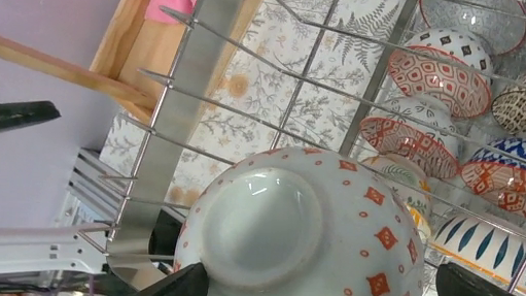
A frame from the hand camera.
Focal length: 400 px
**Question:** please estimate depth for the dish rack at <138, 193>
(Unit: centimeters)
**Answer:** about 22.8 centimeters

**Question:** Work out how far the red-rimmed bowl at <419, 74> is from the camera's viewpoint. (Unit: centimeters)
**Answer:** about 42.8 centimeters

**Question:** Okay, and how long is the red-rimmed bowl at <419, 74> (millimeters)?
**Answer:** about 114 millimeters

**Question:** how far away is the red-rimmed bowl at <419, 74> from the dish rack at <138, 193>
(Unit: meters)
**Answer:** about 0.317 meters

